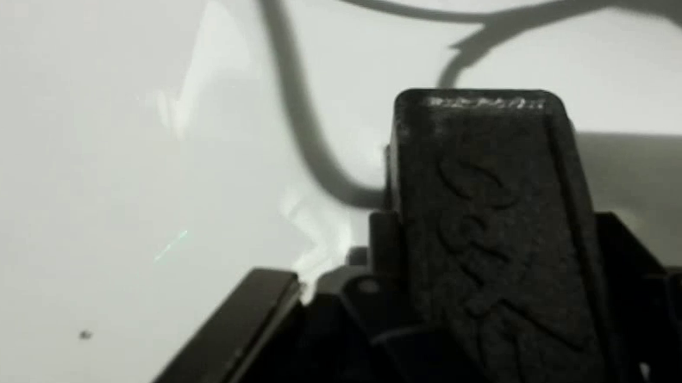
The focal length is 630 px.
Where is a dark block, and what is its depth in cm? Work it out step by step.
Pixel: (487, 172)
Edge pixels: (403, 261), (594, 221)
Size in the image = sqrt((594 - 403)**2 + (261 - 221)**2) = 195 px
Real size ~ 4.6 cm
Distance = focal length * real size / size in the image = 630 * 4.6 / 195 = 14.9 cm
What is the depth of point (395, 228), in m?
0.15
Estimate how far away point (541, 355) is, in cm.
12.8
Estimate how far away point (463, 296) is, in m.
0.14
